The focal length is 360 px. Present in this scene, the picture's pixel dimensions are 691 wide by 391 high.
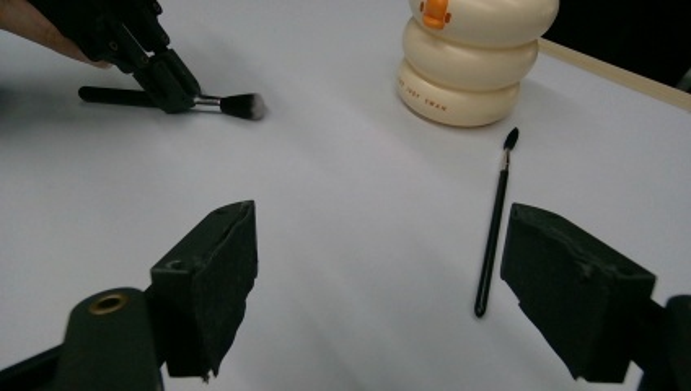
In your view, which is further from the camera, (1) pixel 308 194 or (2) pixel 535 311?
(1) pixel 308 194

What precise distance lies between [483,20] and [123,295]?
239 mm

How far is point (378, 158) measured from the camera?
0.254 m

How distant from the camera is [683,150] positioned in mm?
275

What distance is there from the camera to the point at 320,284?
0.605 ft

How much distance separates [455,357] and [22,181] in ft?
0.922

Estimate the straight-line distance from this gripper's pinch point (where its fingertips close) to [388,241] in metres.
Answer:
0.095

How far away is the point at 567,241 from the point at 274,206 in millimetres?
170

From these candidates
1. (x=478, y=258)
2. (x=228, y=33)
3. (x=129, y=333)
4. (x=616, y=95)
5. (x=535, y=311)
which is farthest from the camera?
(x=228, y=33)

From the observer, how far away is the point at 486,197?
0.230 m

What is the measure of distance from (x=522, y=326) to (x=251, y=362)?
12.9 centimetres

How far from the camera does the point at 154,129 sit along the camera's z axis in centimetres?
27.0

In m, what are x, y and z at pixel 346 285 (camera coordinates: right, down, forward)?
(0.001, 0.047, 0.184)

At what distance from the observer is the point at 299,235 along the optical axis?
0.205m

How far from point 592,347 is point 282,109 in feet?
0.864

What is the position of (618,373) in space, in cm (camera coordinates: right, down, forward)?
(5.5, 3.6, 7.1)

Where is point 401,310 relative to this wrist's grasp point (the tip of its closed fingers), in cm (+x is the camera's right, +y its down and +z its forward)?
(1.9, 5.1, 6.3)

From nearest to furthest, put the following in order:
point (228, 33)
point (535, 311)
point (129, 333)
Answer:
1. point (129, 333)
2. point (535, 311)
3. point (228, 33)

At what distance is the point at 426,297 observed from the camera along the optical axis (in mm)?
181

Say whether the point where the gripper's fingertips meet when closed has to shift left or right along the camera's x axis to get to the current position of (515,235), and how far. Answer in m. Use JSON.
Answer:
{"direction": "right", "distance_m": 0.036}

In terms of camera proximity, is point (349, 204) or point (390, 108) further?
point (390, 108)

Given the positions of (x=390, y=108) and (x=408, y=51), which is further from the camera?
(x=390, y=108)

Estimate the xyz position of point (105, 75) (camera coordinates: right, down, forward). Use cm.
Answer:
(-21.9, -10.9, 32.1)

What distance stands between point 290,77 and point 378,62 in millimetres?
91

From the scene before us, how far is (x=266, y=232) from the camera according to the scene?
0.677 feet

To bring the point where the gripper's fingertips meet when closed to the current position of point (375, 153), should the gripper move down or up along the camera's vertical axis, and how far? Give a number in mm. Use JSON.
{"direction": "up", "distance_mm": 37}

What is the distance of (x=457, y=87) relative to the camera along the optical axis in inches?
10.04
